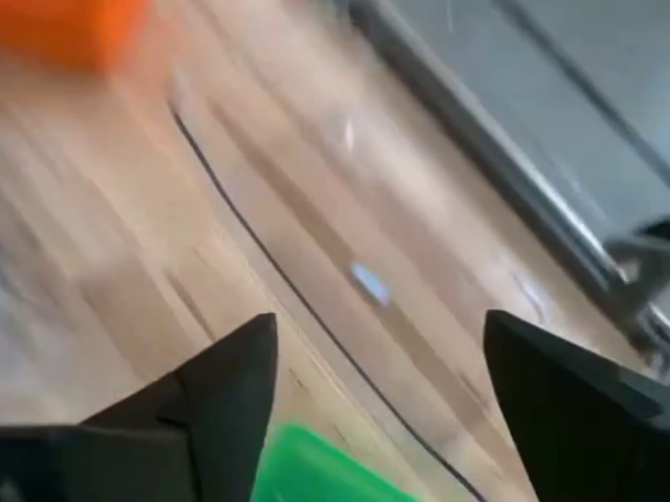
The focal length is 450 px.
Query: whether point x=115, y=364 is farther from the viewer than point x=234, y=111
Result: nope
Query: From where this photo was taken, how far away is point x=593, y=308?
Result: 13.3 inches
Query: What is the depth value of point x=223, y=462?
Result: 2.7 inches
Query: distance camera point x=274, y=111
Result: 13.3 inches
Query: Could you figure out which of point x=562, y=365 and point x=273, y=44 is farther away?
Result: point x=273, y=44
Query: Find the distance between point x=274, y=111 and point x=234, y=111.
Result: 1.2 inches
